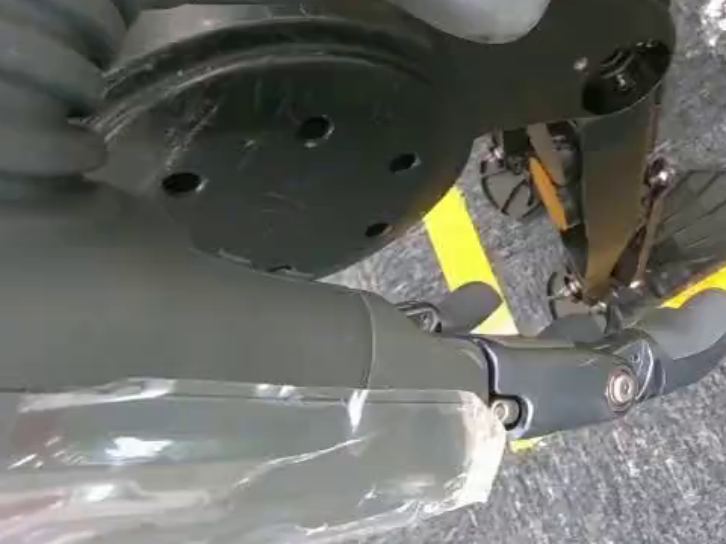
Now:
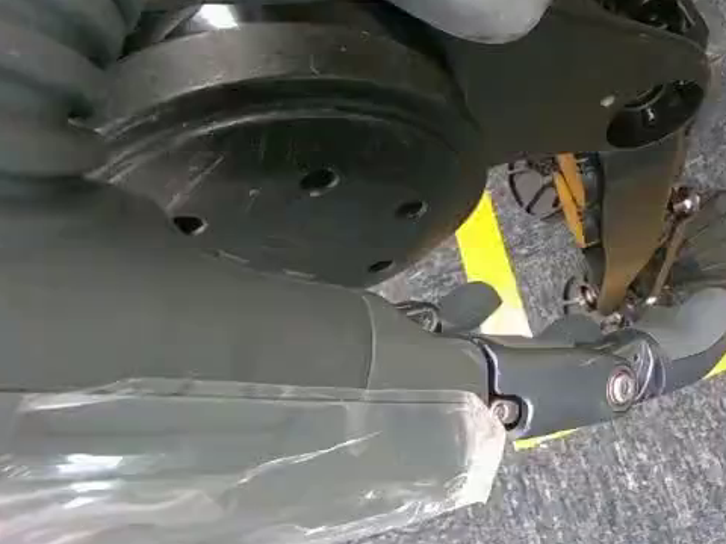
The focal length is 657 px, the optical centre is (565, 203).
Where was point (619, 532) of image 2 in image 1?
[626, 520]
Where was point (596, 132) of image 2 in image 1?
[572, 99]
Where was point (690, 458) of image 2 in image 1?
[688, 437]
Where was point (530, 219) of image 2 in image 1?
[506, 221]
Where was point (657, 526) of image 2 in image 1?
[663, 509]
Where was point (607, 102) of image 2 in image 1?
[579, 65]
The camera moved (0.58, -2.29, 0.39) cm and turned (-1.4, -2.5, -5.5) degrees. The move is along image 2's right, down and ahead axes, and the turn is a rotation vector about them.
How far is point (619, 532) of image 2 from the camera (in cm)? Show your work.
Match in image 1: (626, 520)
Lens distortion: small
Corrected for the turn = (626, 520) rotated by (1.4, 2.5, 5.5) degrees = (624, 507)
Parallax in y = 507 − 532 = -25 px
Pixels from centre = 507 − 203 = 304 px
Depth = (focal length × move down − pixels from centre × move ahead) / parallax = (657 × (-2.29) − 304 × 0.39) / (-25) = (-1504.53 − 118.56) / (-25) = -1623.09 / (-25) = 64.9 cm
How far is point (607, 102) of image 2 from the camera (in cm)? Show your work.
Match in image 1: (579, 65)
Lens distortion: small
Corrected for the turn = (579, 65) rotated by (1.4, 2.5, 5.5) degrees = (622, 51)
Parallax in y = 51 − 102 = -51 px
Pixels from centre = 51 − 203 = -152 px
Depth = (focal length × move down − pixels from centre × move ahead) / parallax = (657 × (-2.29) − (-152) × 0.39) / (-51) = (-1504.53 − (-59.28)) / (-51) = -1445.25 / (-51) = 28.3 cm
